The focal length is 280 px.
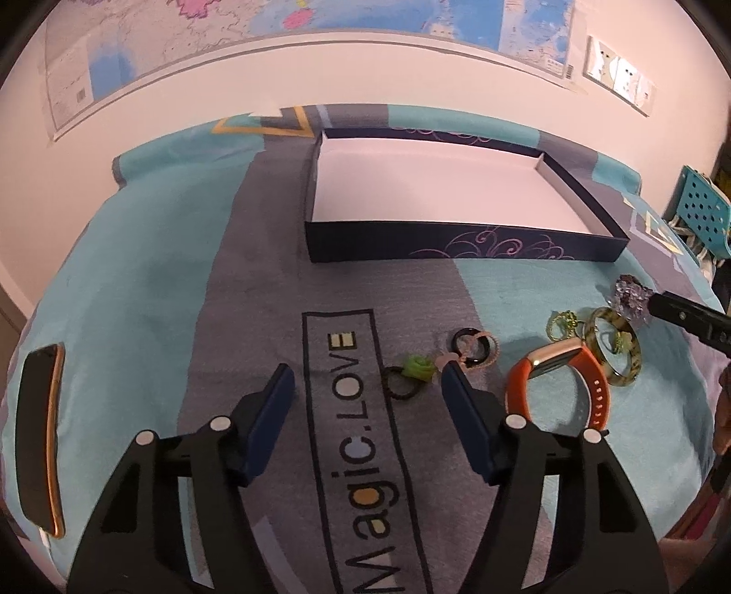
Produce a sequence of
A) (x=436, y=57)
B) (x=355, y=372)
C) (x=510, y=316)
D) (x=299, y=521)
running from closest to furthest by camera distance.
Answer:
(x=299, y=521) → (x=355, y=372) → (x=510, y=316) → (x=436, y=57)

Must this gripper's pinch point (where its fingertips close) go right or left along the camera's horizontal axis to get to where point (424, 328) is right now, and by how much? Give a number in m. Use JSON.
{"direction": "right", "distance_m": 0.032}

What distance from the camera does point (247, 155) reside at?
301 mm

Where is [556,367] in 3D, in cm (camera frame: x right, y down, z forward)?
(10.8, 4.1, 13.0)

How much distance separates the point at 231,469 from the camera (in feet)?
0.19

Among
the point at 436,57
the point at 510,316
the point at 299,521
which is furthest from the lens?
the point at 436,57

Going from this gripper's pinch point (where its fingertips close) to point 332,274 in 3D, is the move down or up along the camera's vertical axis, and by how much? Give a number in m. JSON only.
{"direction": "up", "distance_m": 0.048}

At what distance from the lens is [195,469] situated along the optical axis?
5.2 centimetres

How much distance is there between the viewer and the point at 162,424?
0.345 ft

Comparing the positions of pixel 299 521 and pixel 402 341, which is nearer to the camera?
pixel 299 521

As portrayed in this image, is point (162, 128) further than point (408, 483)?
Yes

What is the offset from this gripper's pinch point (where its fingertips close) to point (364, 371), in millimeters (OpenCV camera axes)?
(-1, 3, 5)

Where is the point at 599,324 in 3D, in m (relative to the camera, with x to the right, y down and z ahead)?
(0.173, 0.022, 0.156)

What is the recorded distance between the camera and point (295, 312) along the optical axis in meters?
0.15

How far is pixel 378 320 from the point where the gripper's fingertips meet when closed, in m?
0.03

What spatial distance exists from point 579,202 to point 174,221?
43.4 cm

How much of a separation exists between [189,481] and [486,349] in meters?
0.17

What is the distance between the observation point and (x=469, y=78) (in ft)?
0.96

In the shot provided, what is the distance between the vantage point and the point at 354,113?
12.38 inches

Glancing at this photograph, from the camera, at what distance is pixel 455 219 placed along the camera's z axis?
0.22m

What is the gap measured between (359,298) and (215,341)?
0.286 ft

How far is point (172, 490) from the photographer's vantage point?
0.05 meters

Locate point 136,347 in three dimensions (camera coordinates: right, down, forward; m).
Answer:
(-0.145, 0.033, 0.130)

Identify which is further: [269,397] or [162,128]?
[162,128]

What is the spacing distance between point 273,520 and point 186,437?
0.06 metres

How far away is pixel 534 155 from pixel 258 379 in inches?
15.86

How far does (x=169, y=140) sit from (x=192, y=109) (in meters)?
0.06
